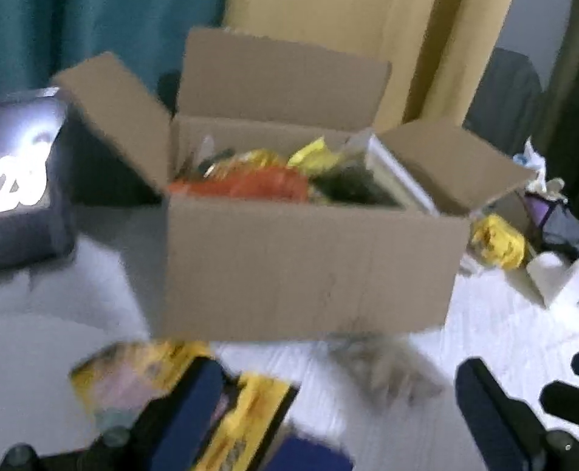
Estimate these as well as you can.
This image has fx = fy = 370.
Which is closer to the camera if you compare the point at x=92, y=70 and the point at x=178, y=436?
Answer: point at x=178, y=436
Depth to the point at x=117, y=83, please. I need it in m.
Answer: 0.295
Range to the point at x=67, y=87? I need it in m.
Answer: 0.191
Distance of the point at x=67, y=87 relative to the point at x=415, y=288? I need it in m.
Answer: 0.308
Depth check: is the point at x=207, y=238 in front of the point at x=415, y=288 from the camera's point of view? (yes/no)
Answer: Yes.
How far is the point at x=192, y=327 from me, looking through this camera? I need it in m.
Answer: 0.254
